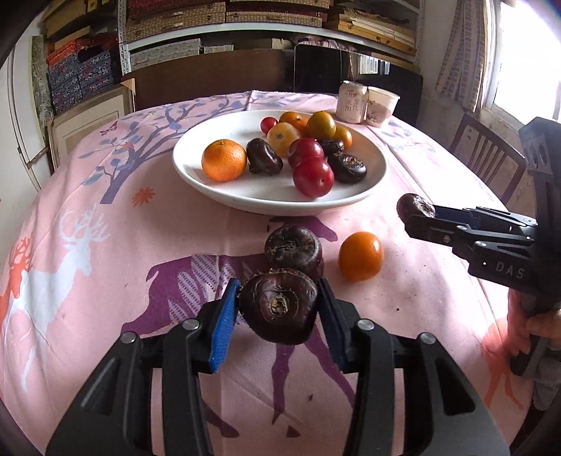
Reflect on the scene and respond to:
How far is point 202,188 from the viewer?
16.5cm

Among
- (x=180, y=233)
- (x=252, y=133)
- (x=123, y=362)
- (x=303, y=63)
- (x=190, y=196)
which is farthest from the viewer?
(x=303, y=63)

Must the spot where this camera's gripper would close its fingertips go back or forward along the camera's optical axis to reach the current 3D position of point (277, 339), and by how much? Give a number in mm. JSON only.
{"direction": "back", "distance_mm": 35}

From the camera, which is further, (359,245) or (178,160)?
(178,160)

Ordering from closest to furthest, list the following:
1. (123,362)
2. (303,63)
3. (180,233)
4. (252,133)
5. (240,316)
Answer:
(123,362)
(240,316)
(180,233)
(252,133)
(303,63)

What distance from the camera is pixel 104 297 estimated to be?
129 millimetres

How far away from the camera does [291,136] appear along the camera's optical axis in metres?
0.240

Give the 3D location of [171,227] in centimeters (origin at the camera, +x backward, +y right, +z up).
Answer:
(-18.5, -9.8, 0.3)

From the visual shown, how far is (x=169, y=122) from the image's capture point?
377mm

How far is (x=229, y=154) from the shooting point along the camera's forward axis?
19.3cm

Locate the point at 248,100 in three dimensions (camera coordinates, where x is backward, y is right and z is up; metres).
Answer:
(-0.450, -0.069, 0.315)

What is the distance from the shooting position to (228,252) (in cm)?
17.1

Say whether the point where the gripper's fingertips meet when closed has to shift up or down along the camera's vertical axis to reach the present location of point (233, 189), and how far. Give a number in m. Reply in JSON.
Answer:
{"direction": "up", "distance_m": 0.076}

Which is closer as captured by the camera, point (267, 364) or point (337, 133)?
point (267, 364)

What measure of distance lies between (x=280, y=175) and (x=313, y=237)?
0.358 ft

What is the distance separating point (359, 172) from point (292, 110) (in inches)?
11.94

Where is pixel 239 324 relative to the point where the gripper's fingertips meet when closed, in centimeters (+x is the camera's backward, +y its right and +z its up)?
(-0.1, -2.5, -2.7)

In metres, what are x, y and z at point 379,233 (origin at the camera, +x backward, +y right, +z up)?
(-0.195, 0.100, -0.002)

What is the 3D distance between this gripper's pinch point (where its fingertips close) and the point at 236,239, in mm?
67

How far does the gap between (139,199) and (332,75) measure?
3.909 ft

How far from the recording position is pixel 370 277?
0.147 metres

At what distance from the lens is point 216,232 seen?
0.602ft

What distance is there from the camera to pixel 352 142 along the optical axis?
0.283 m

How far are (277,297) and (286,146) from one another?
0.642 feet

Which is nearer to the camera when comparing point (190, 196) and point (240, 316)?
point (240, 316)

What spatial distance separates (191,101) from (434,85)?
4.998 feet

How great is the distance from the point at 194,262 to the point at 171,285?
27 mm
